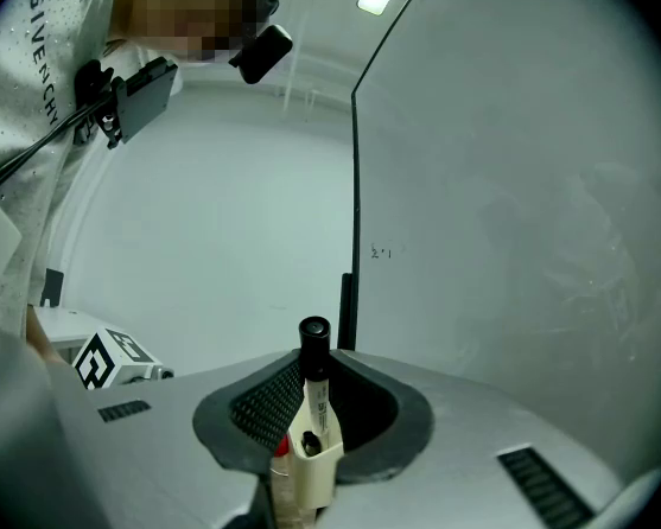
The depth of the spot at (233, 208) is 1.159 m.
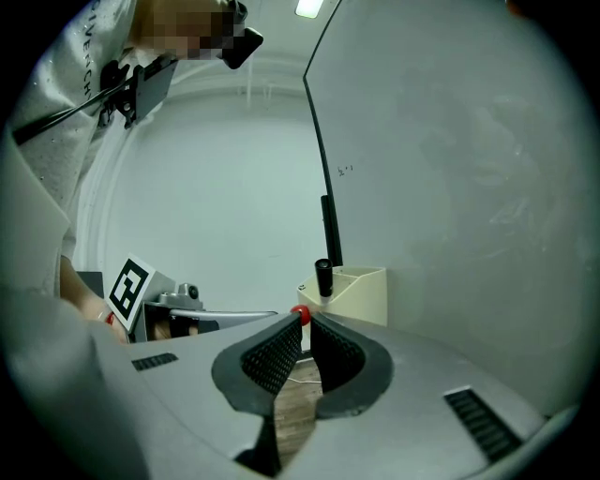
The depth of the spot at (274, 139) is 1.345 m.
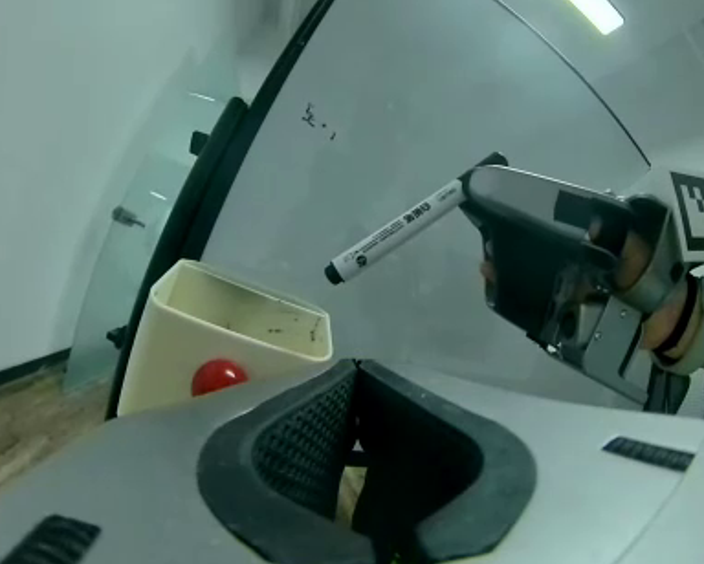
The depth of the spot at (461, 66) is 0.351 m.
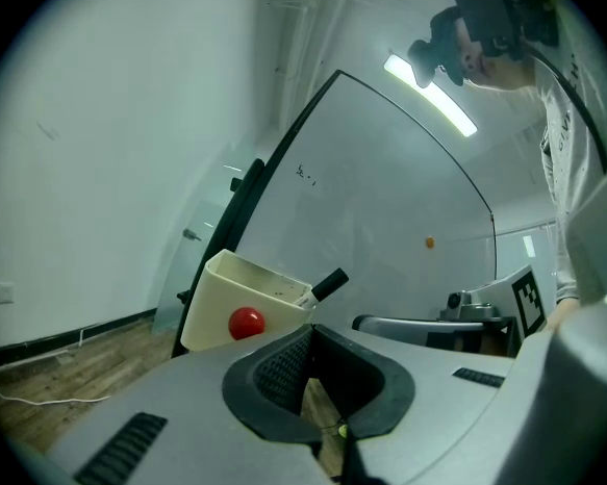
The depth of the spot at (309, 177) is 0.301 m.
